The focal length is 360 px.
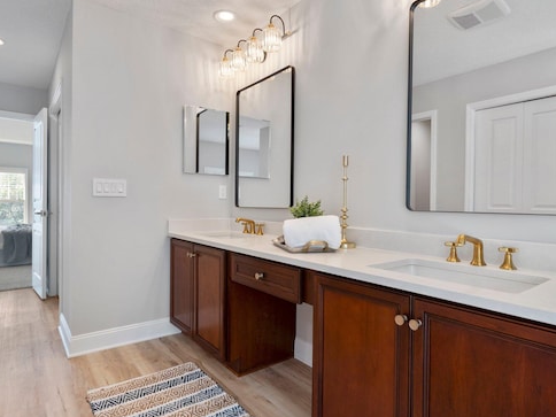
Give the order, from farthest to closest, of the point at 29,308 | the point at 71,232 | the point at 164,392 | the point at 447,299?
the point at 29,308
the point at 71,232
the point at 164,392
the point at 447,299

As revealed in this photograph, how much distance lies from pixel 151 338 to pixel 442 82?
8.21 ft

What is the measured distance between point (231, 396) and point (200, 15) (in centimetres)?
242

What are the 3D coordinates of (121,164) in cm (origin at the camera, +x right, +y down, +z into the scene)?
(-108, -30, 253)

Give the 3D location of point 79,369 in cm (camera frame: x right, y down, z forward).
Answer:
(-118, 96, 219)

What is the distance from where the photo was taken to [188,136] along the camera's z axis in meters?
2.80

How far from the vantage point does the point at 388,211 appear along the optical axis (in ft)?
5.88

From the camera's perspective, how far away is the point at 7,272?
5102mm

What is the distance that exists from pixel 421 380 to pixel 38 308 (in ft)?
11.9

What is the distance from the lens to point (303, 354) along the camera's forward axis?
2263mm

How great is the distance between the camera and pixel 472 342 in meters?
0.93

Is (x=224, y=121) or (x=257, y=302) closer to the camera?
(x=257, y=302)

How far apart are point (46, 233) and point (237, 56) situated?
2655mm

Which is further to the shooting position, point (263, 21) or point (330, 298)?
point (263, 21)

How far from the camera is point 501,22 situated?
4.49 ft

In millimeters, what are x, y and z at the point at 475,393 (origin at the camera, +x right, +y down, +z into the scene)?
(517, 485, 919)

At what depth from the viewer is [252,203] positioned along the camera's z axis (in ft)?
9.05

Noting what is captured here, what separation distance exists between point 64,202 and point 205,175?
0.99 metres

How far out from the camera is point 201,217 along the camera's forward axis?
2907mm

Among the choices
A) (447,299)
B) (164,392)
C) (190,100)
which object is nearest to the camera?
(447,299)

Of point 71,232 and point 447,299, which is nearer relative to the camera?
point 447,299

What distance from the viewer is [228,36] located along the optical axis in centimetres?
282

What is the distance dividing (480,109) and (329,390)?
1.26 meters
